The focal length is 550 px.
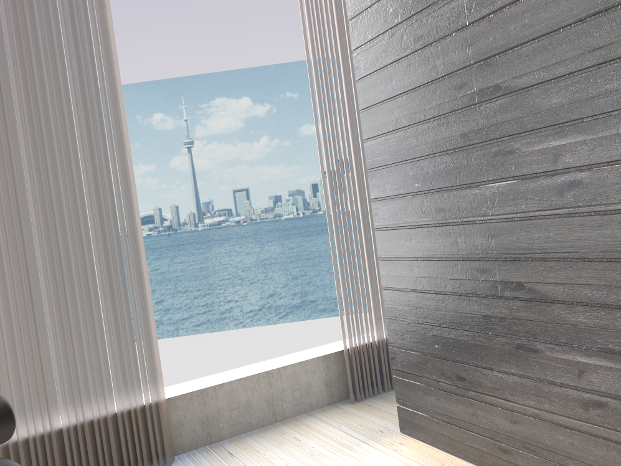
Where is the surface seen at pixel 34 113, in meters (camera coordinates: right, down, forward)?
(-1.07, -0.46, 2.15)

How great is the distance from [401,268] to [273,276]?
29.6 metres

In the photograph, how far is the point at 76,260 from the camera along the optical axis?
2204mm

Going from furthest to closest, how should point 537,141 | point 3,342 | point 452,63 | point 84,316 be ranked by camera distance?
1. point 84,316
2. point 3,342
3. point 452,63
4. point 537,141

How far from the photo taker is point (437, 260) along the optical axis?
80.5 inches

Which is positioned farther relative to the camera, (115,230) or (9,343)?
(115,230)

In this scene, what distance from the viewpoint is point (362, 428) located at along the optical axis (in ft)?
8.15

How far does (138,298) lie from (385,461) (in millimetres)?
1192

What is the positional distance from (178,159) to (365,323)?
3007 centimetres

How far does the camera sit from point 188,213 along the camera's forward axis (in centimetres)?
3159

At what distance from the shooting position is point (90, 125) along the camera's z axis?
7.38 ft

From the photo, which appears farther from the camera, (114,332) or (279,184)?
(279,184)

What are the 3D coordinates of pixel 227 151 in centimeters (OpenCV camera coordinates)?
(-476, -467, 3149)

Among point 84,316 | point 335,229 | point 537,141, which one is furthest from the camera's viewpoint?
point 335,229

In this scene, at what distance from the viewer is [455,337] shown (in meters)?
2.01

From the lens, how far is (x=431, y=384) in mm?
2159

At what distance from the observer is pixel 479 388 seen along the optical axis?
6.36 feet

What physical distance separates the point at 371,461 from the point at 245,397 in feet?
2.39

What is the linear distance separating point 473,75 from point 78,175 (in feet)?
5.11

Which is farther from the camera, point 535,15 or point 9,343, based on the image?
point 9,343

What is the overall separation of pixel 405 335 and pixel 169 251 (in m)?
30.6

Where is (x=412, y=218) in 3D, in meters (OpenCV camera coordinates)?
(0.39, -0.06, 2.13)

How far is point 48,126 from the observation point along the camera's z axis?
2.20 m
